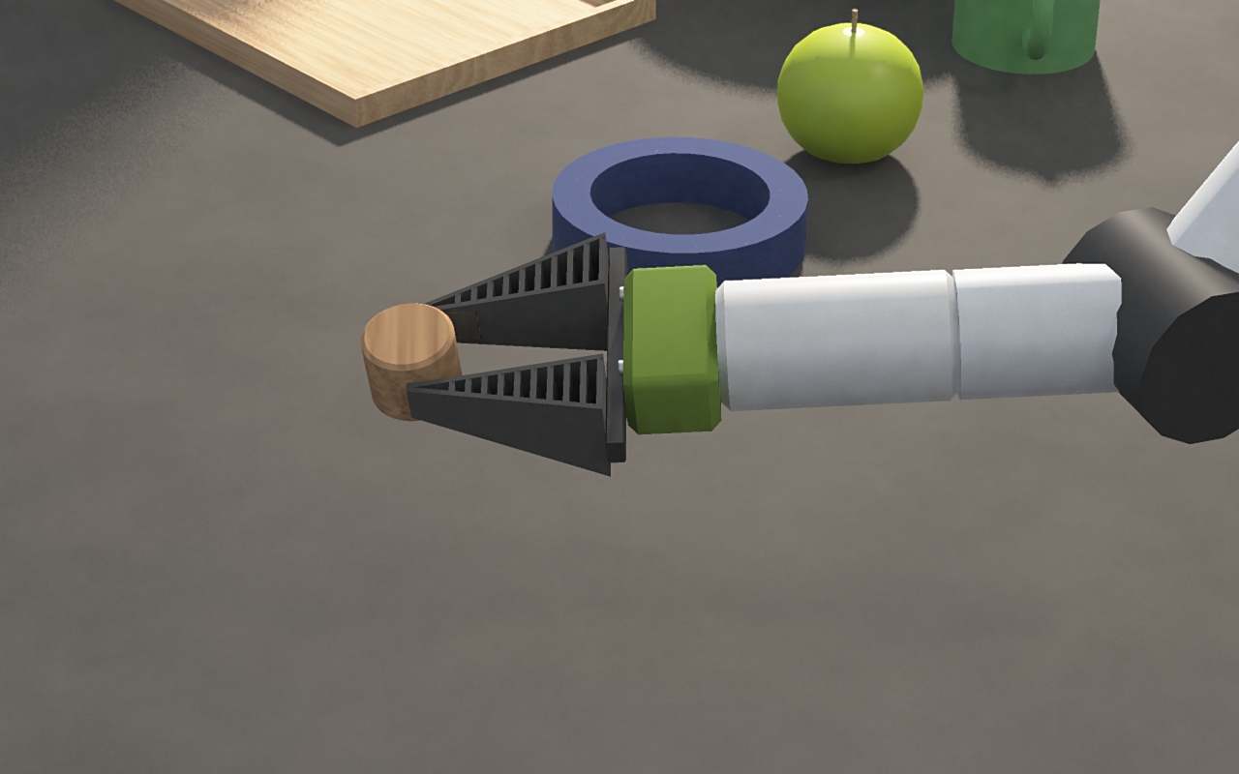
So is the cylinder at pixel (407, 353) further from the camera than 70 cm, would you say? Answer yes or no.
Yes
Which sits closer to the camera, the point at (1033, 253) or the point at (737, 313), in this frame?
The point at (737, 313)
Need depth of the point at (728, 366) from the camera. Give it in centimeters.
90.1 cm
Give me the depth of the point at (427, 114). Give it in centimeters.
129.1 cm
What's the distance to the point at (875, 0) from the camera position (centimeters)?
141.2 cm
